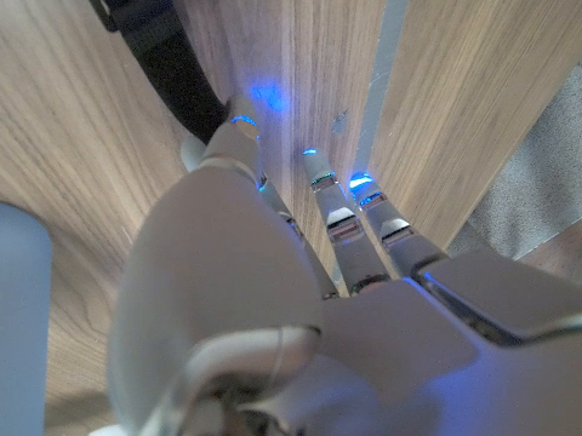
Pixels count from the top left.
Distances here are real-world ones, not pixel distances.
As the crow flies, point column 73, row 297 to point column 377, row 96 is 295 mm.
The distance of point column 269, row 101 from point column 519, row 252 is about 451 mm.
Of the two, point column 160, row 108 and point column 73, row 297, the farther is point column 73, row 297.
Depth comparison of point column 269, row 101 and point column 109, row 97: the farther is point column 269, row 101.
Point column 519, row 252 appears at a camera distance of 443 mm.
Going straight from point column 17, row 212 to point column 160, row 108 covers 104 mm.
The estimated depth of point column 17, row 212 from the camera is 142 mm.
